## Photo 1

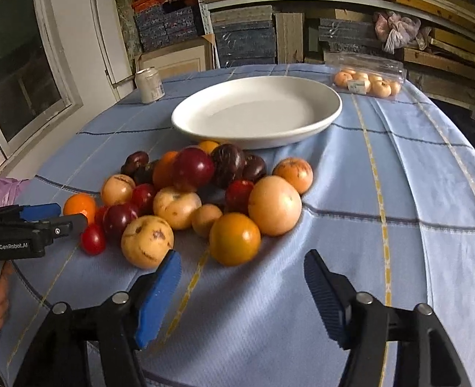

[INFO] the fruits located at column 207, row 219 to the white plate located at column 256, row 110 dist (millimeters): 245
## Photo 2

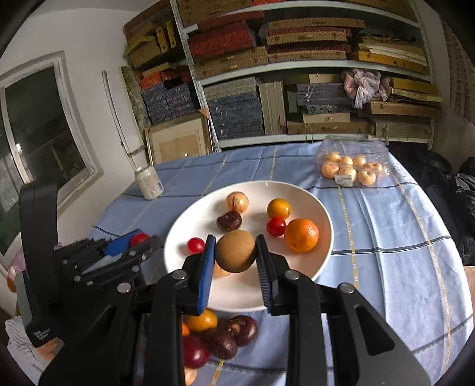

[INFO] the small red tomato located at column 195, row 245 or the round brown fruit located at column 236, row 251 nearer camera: round brown fruit
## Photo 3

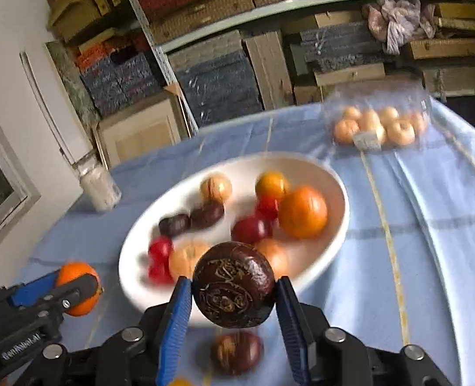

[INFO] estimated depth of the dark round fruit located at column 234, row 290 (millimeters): 113
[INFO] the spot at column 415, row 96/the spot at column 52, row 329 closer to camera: spot at column 52, row 329
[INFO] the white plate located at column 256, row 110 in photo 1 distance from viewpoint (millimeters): 355
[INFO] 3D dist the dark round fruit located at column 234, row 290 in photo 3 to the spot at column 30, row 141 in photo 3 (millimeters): 1601
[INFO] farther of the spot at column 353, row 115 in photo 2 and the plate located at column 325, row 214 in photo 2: spot at column 353, row 115 in photo 2
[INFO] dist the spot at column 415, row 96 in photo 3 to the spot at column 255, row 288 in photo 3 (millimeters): 366
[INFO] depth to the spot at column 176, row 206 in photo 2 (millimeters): 431
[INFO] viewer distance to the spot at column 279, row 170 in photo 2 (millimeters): 454
